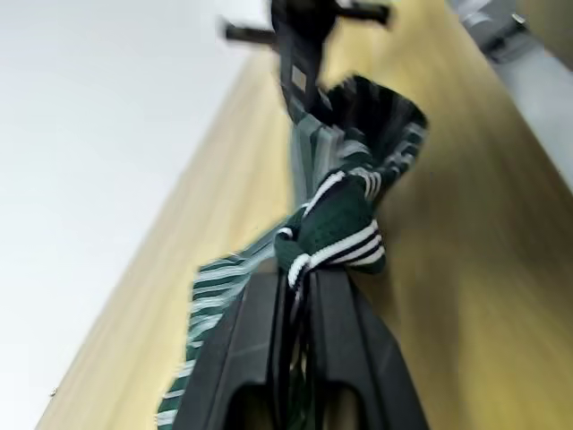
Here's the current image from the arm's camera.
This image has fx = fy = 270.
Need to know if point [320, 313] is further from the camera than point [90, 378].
No.
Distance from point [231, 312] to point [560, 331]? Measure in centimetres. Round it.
14
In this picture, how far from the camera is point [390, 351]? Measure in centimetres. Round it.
6
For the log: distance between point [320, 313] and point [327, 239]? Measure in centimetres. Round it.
2
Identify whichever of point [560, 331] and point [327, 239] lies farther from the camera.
point [560, 331]
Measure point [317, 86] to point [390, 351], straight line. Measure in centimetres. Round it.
19
